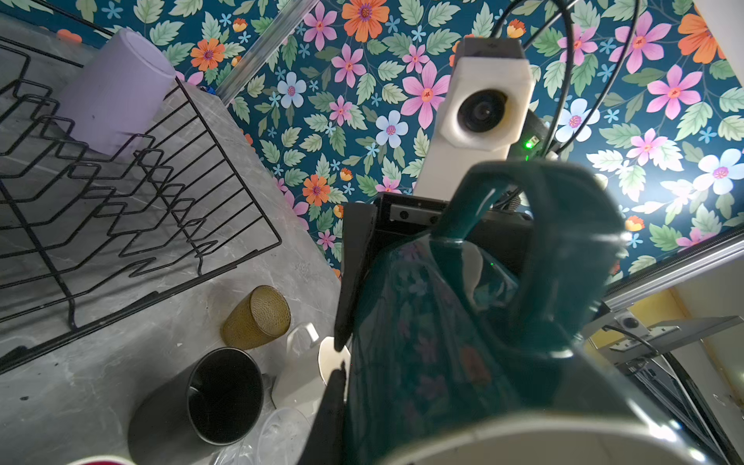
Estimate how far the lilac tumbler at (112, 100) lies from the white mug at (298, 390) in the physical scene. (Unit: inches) 15.9
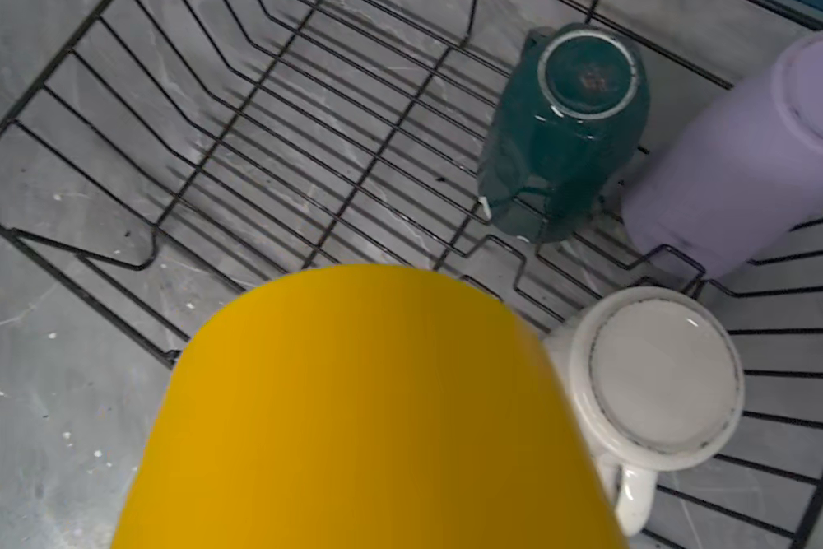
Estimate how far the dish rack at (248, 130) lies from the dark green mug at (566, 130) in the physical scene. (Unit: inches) 10.2
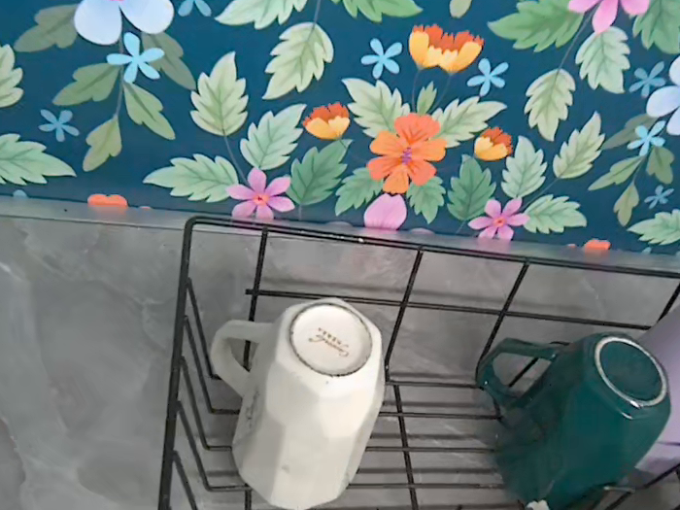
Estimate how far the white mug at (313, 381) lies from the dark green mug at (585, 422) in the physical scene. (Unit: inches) 6.7
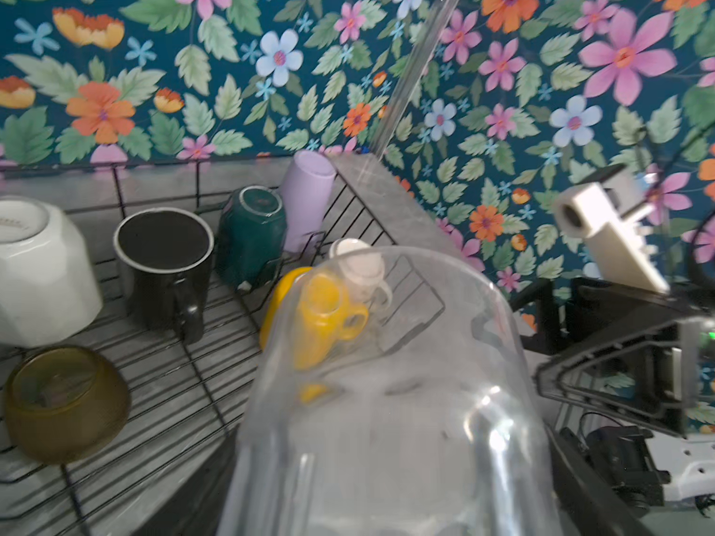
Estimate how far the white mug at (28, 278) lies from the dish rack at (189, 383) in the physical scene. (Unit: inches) 6.6
